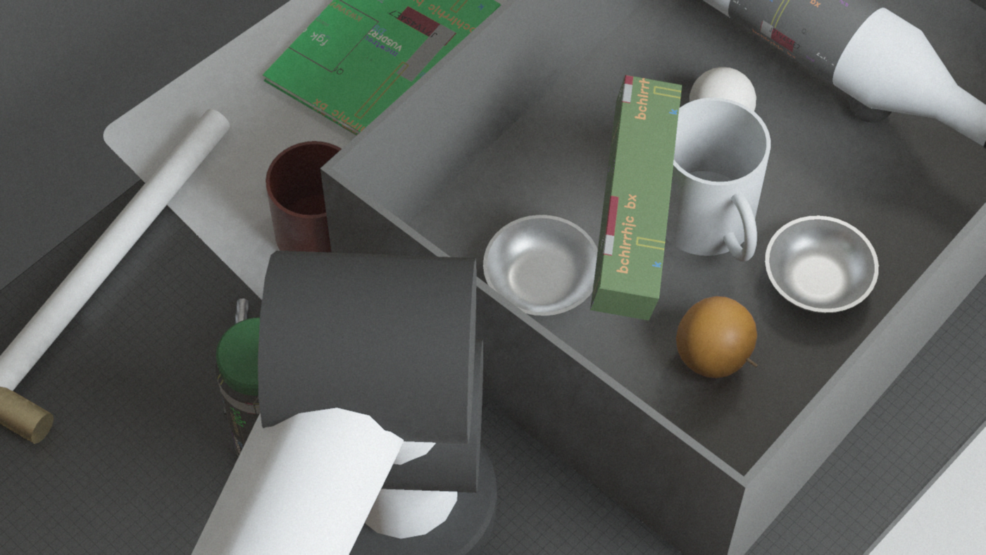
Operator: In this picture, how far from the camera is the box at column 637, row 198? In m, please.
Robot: Approximately 1.46 m.
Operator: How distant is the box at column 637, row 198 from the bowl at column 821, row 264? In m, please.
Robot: Approximately 0.22 m.
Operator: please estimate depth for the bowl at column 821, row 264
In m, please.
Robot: Approximately 1.59 m.
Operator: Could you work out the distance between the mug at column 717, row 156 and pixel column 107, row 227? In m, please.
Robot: Approximately 0.52 m.
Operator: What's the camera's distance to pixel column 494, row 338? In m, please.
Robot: Approximately 1.44 m.
